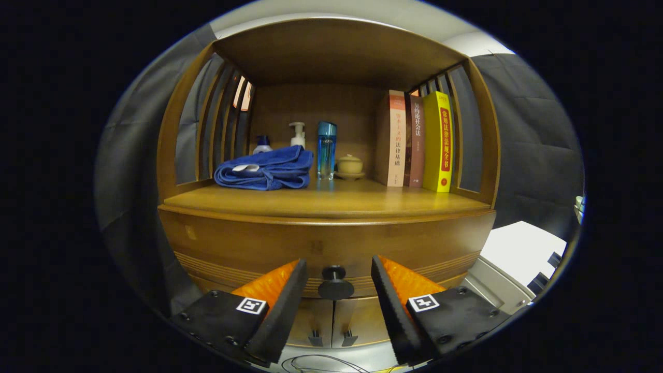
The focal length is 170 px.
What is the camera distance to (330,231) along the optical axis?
0.175 metres

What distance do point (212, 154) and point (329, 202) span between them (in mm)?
300

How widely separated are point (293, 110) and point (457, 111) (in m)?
0.477

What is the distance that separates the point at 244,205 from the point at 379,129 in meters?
0.437

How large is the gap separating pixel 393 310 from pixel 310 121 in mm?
556

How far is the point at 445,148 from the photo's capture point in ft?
1.016

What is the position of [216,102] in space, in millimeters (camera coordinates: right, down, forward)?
(-275, -240, 255)

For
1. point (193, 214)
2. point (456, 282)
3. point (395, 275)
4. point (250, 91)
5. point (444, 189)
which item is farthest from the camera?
point (250, 91)

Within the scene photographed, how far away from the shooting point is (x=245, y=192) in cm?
24.8

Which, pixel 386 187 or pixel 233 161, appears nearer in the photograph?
pixel 233 161

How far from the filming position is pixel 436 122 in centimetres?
30.8

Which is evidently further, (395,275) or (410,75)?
(410,75)

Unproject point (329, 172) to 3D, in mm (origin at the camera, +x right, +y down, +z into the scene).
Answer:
(-21, -70, 486)

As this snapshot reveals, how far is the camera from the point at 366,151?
20.99 inches

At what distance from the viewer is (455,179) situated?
12.36 inches

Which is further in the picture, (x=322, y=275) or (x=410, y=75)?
(x=410, y=75)

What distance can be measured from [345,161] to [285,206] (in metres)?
0.299

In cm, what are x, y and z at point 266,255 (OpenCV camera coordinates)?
(-8.2, 8.3, 17.6)

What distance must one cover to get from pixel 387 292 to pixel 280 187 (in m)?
0.257

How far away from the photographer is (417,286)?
87 mm

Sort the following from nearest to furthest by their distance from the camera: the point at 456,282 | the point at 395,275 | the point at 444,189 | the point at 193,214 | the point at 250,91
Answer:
the point at 395,275 → the point at 193,214 → the point at 456,282 → the point at 444,189 → the point at 250,91

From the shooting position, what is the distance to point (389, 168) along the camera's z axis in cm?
37.8

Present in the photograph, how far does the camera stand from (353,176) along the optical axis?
1.528 feet
